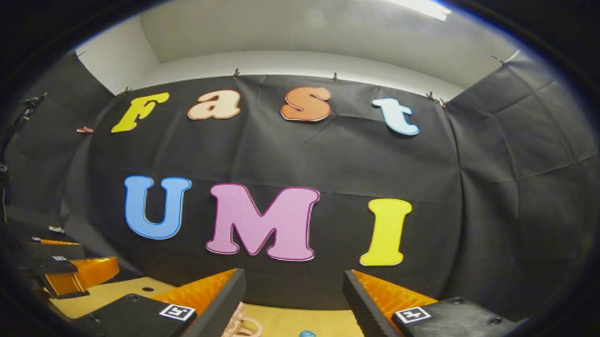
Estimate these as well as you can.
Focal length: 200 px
- Pixel (205, 75) vs pixel (394, 276): is the first one farther from the camera?
A. No B. Yes
- B
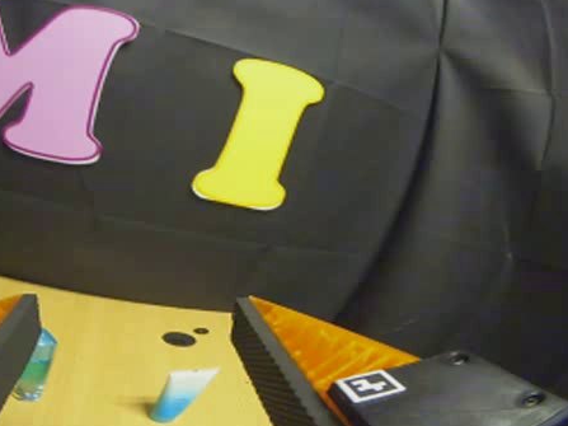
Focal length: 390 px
- Pixel (220, 338) vs pixel (198, 17): is the first one farther from the camera?
A. Yes B. No
- A
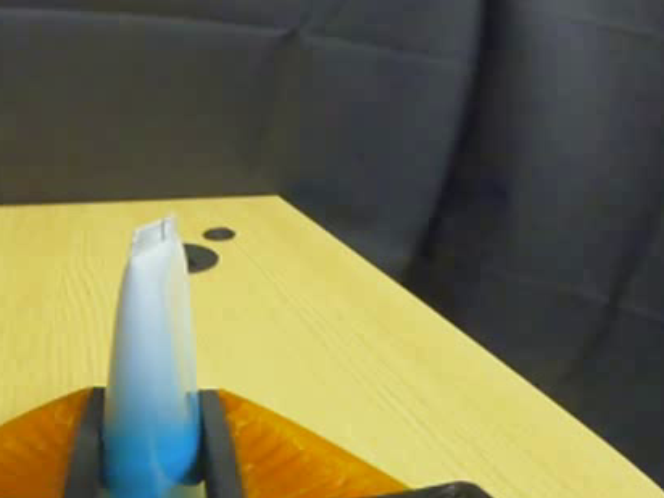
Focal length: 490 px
- Pixel (473, 195) vs pixel (60, 24): is the first one farther from the camera?
A. Yes B. No
- A
